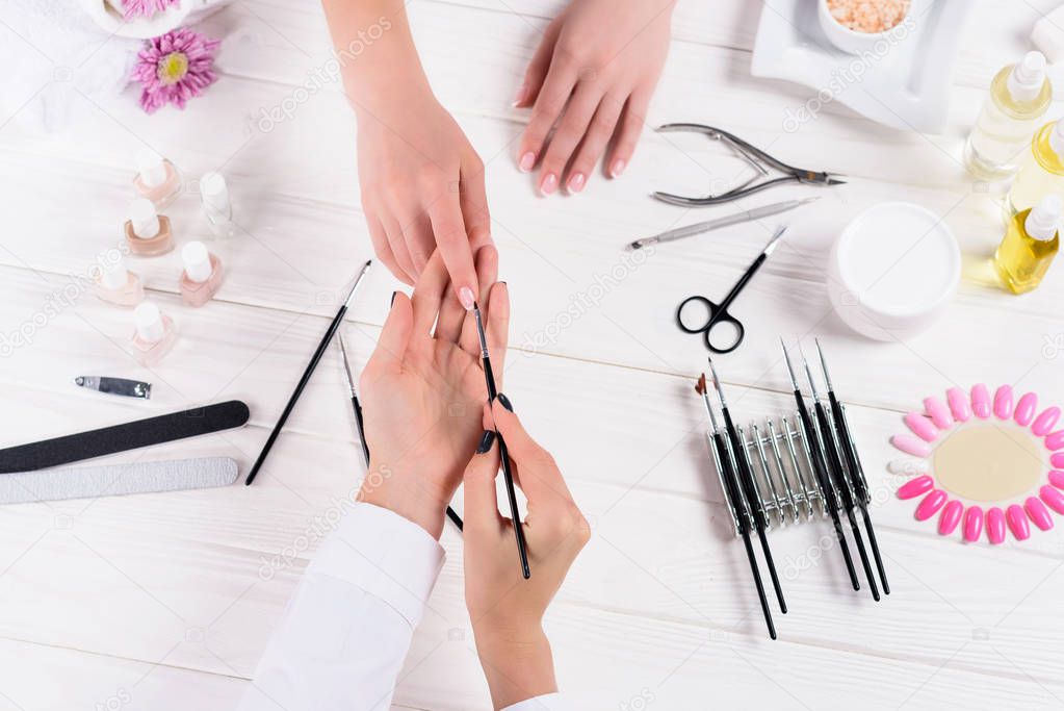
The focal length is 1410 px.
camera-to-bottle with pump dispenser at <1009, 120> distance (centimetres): 89
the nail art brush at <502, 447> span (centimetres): 16
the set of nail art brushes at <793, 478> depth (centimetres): 86
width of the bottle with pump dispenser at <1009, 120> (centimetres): 4
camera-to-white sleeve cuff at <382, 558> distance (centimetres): 81
